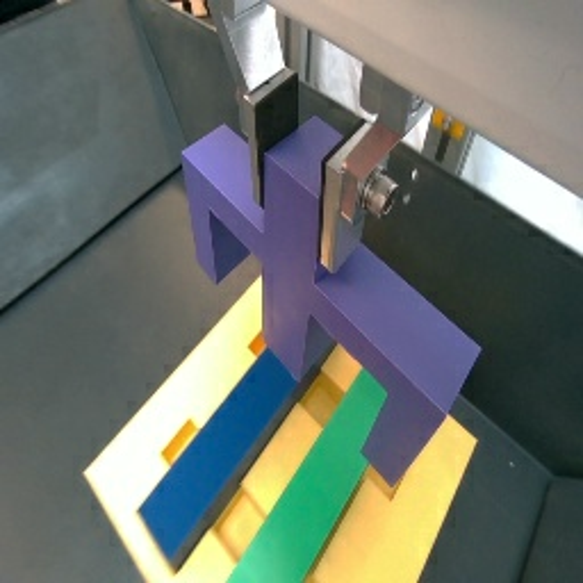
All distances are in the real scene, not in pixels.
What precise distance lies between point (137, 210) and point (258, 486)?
1.144ft

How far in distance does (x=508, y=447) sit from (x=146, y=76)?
57.3 centimetres

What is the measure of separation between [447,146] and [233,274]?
263 millimetres

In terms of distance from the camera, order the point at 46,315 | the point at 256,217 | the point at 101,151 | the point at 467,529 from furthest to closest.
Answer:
the point at 101,151 > the point at 46,315 > the point at 467,529 > the point at 256,217

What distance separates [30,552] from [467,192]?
0.447m

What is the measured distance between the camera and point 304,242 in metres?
0.147

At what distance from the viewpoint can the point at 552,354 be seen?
0.304m

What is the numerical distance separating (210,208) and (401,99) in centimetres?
11.8

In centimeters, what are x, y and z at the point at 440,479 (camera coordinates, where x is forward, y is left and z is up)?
(28.4, -12.5, -11.4)

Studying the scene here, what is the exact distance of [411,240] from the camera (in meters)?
0.357

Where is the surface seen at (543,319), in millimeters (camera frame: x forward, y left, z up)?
(300, -220, -19)

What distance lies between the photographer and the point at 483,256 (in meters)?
0.314

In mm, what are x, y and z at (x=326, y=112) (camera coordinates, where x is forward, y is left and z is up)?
(366, -43, 138)

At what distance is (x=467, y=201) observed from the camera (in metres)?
0.309

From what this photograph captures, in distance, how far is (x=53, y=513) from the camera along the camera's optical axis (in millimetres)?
320

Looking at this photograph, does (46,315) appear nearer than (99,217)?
Yes

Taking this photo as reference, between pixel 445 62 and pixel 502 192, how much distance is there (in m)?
0.349

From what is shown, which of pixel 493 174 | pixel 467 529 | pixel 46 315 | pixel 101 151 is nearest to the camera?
pixel 467 529

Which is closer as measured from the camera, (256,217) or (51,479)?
(256,217)

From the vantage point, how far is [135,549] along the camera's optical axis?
0.260 meters

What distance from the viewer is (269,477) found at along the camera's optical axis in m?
0.284

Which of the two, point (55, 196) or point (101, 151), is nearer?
point (55, 196)

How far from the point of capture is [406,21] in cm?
6.9
